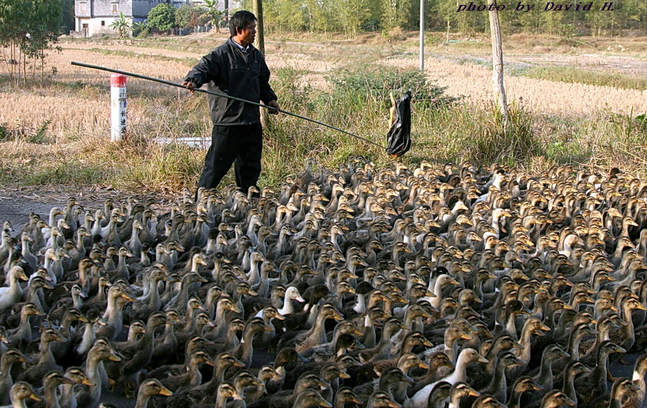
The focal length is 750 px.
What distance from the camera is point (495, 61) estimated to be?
12719 mm

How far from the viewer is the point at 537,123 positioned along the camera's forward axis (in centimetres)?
1518

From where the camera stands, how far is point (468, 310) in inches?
221

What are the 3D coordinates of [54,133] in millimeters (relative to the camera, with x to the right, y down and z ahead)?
(-5218, -1372, 14578)

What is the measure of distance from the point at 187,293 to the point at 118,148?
21.1 feet

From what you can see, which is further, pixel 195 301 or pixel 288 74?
pixel 288 74

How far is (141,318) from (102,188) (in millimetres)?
5118

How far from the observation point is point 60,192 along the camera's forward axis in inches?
412

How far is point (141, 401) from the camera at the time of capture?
4.51 metres

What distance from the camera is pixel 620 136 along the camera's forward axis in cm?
1188

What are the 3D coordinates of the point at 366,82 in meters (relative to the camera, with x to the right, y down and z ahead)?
(0.81, -2.29, 14.20)

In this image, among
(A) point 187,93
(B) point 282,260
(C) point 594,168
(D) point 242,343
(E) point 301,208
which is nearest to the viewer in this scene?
(D) point 242,343

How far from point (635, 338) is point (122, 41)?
5750 centimetres

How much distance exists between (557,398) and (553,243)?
3507 mm

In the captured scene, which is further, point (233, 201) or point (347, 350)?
point (233, 201)

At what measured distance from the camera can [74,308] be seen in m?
5.56

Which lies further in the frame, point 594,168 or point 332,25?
point 332,25

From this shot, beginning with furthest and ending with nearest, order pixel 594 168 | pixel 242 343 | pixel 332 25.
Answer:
pixel 332 25 → pixel 594 168 → pixel 242 343

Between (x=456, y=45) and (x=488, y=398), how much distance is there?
4588 centimetres

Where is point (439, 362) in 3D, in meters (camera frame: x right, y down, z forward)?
(0.76, 1.05, 4.98)

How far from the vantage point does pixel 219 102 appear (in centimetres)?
901

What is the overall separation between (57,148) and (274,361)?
8814 mm

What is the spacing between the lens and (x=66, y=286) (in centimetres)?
630
